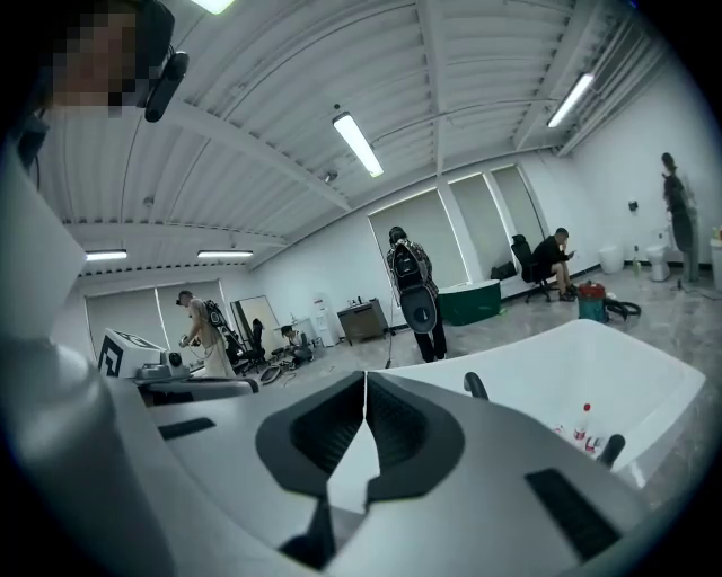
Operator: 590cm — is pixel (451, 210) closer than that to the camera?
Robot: Yes
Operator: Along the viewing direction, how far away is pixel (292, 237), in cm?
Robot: Somewhere near 398.2cm.
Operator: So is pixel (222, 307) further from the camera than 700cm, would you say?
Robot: No
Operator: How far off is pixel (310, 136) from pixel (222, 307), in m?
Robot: I get 4.542m.
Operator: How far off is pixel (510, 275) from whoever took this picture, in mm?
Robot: That's 2616mm.
